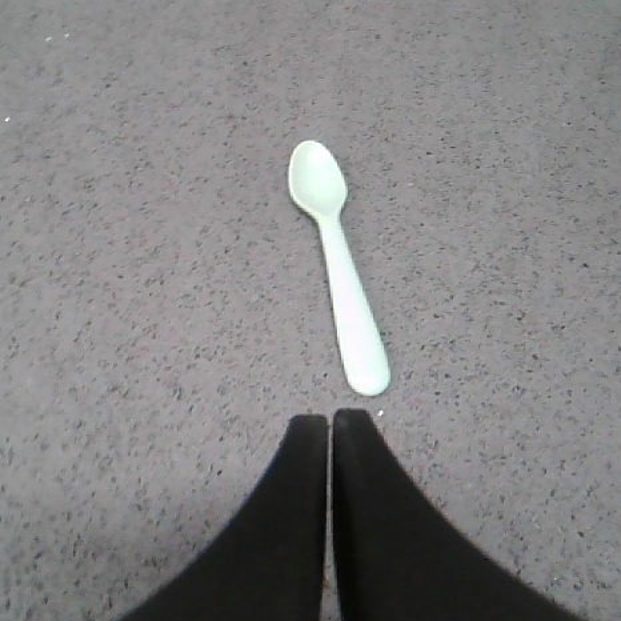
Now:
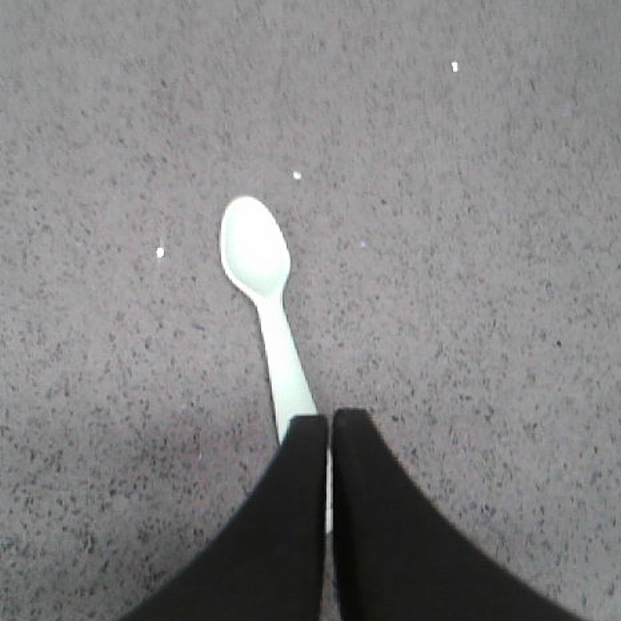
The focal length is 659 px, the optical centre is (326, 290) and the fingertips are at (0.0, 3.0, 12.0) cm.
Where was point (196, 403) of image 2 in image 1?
[266, 295]
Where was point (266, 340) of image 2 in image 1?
[325, 251]
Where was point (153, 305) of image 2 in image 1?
[232, 222]
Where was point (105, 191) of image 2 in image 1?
[196, 139]
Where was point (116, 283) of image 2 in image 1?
[203, 205]
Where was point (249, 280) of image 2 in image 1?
[312, 203]
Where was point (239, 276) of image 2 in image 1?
[303, 200]
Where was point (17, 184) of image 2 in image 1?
[127, 130]
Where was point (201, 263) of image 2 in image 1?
[272, 193]
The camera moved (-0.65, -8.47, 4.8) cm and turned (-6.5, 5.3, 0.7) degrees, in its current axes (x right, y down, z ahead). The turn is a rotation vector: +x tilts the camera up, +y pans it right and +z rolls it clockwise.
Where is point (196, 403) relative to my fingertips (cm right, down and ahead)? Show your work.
Match in image 1: (266, 295)
Lens distortion: small
Corrected for the turn = (266, 295) rotated by (6.5, -5.3, -0.7) degrees = (203, 221)
Shift in y = 221 - 403 = -182 px
Pixels from centre = 221 - 290 = -69 px
Depth = (focal length × move down - pixels from centre × move ahead) / shift = (659 × (-8.47) - (-69) × 4.8) / (-182) = (-5581.73 - (-331.2)) / (-182) = -5250.53 / (-182) = 28.8 cm
Right of the camera = (x - centre x) × depth / focal length = (196 - 326) × 28.8 / 659 = -5.7 cm
Down from the camera = (y - centre y) × depth / focal length = (403 - 290) × 28.8 / 659 = 4.9 cm
From the fingertips = (right, down, depth) - fingertips = (-5.7, 4.9, 28.8) - (0.0, 3.0, 12.0) = (-5.7, 1.9, 16.8) cm
If I closed now, would that point be between the fingertips? no
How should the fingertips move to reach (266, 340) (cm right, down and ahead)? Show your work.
Match in image 1: (325, 251)
Lens distortion: small
Corrected for the turn = (325, 251) rotated by (6.5, -5.3, -0.7) degrees = (262, 175)
Shift in y = 175 - 340 = -165 px
Pixels from centre = 175 - 290 = -115 px
Depth = (focal length × move down - pixels from centre × move ahead) / shift = (659 × (-8.47) - (-115) × 4.8) / (-165) = (-5581.73 - (-552)) / (-165) = -5029.73 / (-165) = 30.5 cm
Right of the camera = (x - centre x) × depth / focal length = (266 - 326) × 30.5 / 659 = -2.8 cm
Down from the camera = (y - centre y) × depth / focal length = (340 - 290) × 30.5 / 659 = 2.3 cm
From the fingertips = (right, down, depth) - fingertips = (-2.8, 2.3, 30.5) - (0.0, 3.0, 12.0) = (-2.8, -0.7, 18.5) cm
If I closed now, would that point be between the fingertips? no
